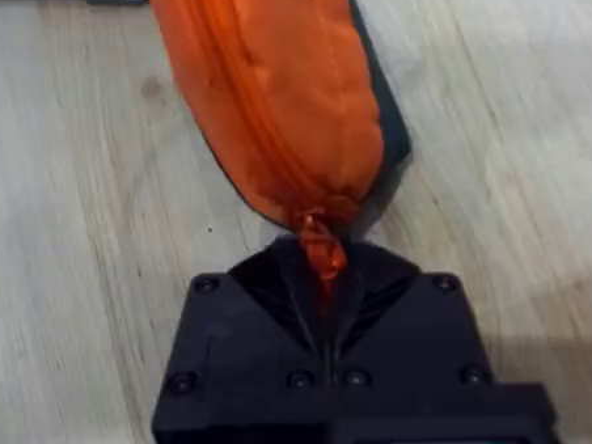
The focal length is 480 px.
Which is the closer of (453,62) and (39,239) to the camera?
(453,62)

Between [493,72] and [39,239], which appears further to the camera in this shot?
[39,239]

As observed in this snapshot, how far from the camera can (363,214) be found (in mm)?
210

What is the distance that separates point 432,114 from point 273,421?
0.514 ft

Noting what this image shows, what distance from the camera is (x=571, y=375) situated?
0.18 meters

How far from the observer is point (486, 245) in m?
0.20

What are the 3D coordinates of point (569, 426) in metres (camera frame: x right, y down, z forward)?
(0.103, 0.077, 0.177)

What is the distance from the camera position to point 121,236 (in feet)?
0.78

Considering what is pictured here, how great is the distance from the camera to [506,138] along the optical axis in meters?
0.20

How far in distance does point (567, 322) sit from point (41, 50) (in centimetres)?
29.2

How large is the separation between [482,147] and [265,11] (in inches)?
4.39

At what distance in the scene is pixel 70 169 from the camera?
25.0 cm

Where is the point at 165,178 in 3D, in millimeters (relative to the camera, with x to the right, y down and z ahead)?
(-63, -21, 236)

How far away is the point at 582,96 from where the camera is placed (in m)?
0.20

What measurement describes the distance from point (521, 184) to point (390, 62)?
0.265 feet

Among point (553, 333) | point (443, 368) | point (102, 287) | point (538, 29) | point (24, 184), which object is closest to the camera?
point (443, 368)

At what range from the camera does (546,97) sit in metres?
0.20

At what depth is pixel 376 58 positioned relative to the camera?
220mm

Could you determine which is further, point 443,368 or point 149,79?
point 149,79

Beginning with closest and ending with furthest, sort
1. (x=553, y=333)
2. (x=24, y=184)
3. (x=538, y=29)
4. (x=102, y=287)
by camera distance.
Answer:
(x=553, y=333) → (x=538, y=29) → (x=102, y=287) → (x=24, y=184)

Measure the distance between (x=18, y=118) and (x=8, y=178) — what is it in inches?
1.31

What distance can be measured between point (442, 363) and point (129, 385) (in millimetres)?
160

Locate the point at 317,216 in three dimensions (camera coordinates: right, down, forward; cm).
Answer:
(0.9, -0.2, 19.2)
